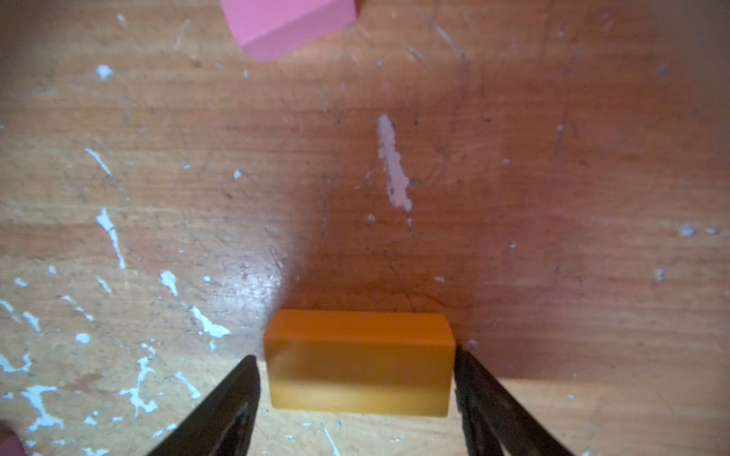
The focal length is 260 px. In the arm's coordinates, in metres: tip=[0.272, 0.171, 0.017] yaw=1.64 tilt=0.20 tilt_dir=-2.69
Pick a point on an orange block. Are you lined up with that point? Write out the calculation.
Orange block: at (358, 363)
Where the gripper would land: (359, 370)
Gap right in the image ≈ 0.001 m
Gap up in the image ≈ 0.012 m
Image right, in the arm's axes = (cos(yaw), sin(yaw)) = (cos(1.64), sin(1.64)) = (-0.069, 0.998)
Image up, in the arm's axes = (-sin(yaw), cos(yaw)) = (-0.998, -0.069)
Move = gap right × image right + gap up × image up = 0.001 × (-0.069, 0.998) + 0.012 × (-0.998, -0.069) = (-0.012, 0.000) m
New position = tip + move = (0.272, 0.171) + (-0.012, 0.000) = (0.260, 0.171) m
Distance to move = √((-0.012)² + 0.000²) = 0.012 m
Lined up (within 0.02 m)? 0.012 < 0.02, so yes
